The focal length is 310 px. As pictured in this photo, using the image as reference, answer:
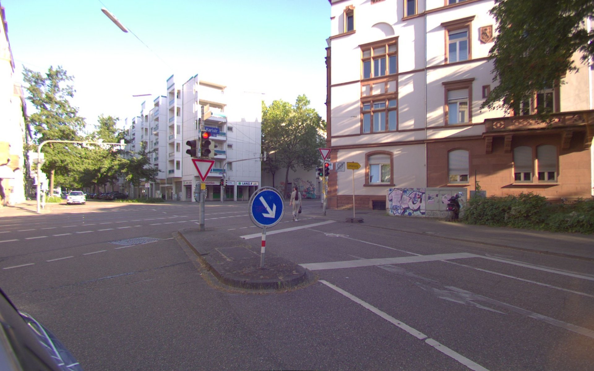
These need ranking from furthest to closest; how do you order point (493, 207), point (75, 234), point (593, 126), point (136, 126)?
point (136, 126), point (593, 126), point (493, 207), point (75, 234)

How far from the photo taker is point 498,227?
493 inches

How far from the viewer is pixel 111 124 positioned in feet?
219

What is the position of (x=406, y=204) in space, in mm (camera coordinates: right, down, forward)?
(6485, 1100, 17607)

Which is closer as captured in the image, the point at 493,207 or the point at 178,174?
the point at 493,207

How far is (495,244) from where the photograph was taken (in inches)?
362

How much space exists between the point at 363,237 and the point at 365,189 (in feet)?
43.9

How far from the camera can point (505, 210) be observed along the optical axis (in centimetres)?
1300

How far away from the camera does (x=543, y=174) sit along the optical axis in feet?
73.9

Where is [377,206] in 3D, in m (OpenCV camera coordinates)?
(6.32, 1.61, 22.87)

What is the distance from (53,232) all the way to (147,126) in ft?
199

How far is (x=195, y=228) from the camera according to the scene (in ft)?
39.1

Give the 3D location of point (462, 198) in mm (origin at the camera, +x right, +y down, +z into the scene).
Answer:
(8913, 736, 16118)

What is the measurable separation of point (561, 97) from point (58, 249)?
24.4 metres

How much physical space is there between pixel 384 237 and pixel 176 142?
44713mm

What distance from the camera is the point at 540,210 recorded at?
11.9 m

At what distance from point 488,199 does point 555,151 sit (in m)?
8.45

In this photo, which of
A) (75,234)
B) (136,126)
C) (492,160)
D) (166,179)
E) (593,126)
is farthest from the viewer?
(136,126)

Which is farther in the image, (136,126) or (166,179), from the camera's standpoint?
(136,126)

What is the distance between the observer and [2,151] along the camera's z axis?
23.8m

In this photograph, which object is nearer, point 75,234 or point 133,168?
point 75,234

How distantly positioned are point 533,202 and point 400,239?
20.8 feet

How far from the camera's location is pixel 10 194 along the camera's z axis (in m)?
34.6
